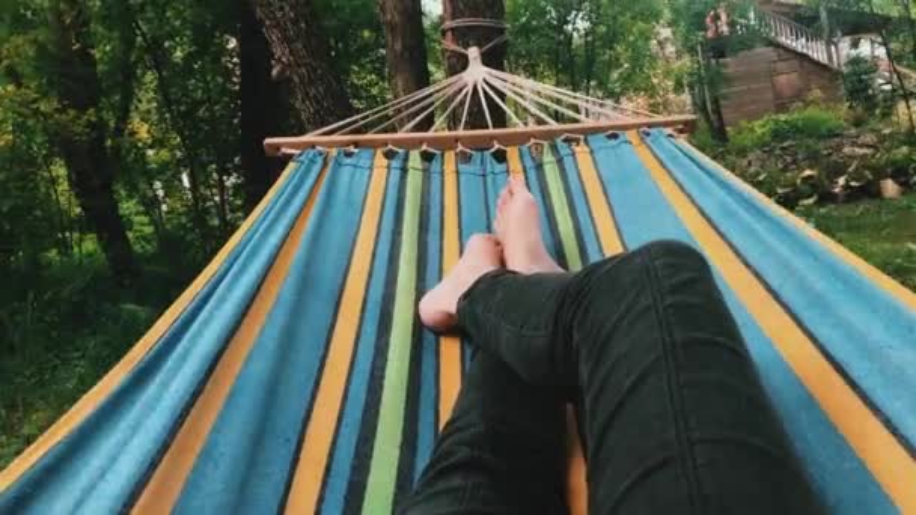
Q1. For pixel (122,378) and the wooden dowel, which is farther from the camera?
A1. the wooden dowel

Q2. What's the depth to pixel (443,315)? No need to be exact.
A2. 2.3 m

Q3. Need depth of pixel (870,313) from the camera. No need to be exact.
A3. 2.0 m

